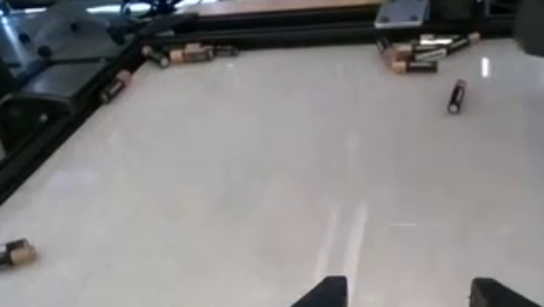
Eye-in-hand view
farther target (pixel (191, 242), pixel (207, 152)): pixel (207, 152)
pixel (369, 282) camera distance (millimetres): 316
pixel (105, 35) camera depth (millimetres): 3458
